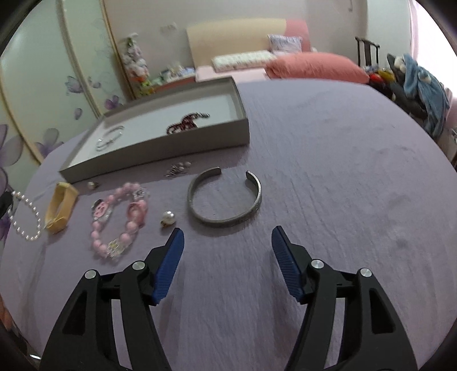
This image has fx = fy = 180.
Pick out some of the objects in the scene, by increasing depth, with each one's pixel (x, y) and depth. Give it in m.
1. silver earring: [168, 219]; 0.146 m
2. pink bead bracelet: [137, 209]; 0.149 m
3. silver earring: [180, 167]; 0.189 m
4. silver earring: [92, 185]; 0.193 m
5. white tray: [144, 139]; 0.253 m
6. silver bracelet: [101, 145]; 0.278 m
7. coral pink pillow: [318, 65]; 0.812 m
8. white patterned pillow: [258, 59]; 1.369 m
9. white patterned pillow: [279, 43]; 1.443 m

